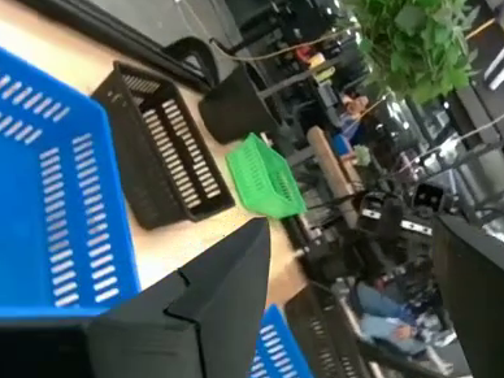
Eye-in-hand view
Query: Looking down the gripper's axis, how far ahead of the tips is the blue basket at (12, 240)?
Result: 4.6in from the fingertips.
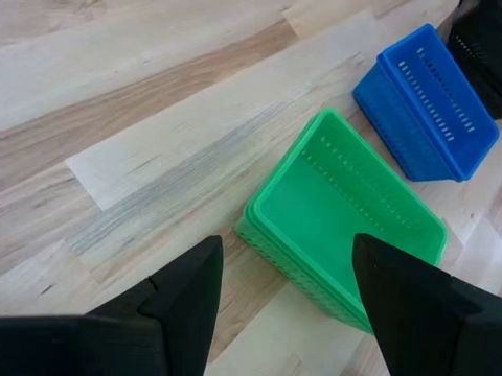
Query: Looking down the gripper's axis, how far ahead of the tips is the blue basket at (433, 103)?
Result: 13.0in from the fingertips.
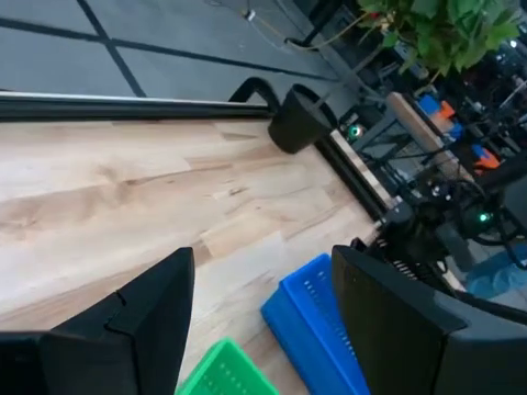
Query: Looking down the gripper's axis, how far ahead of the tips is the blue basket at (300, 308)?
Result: 8.6in from the fingertips.
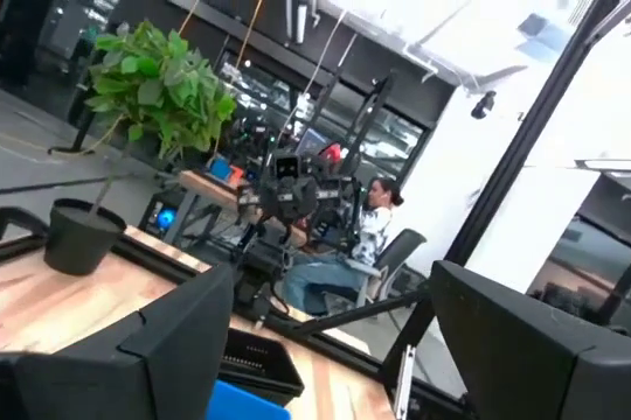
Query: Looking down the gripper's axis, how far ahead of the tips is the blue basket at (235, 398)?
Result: 9.6in from the fingertips.
